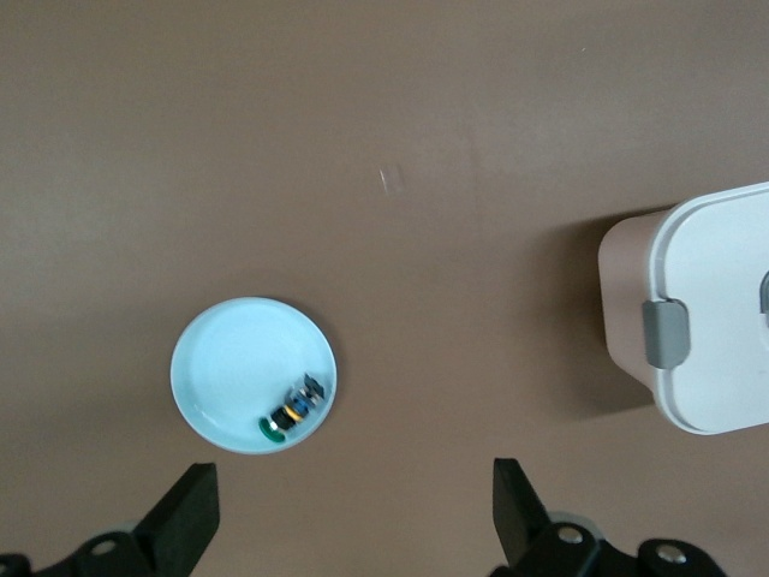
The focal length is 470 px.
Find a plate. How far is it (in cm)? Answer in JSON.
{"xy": [227, 361], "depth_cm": 54.1}
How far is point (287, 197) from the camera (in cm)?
52.1
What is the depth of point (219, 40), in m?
0.488
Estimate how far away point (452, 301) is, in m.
0.560
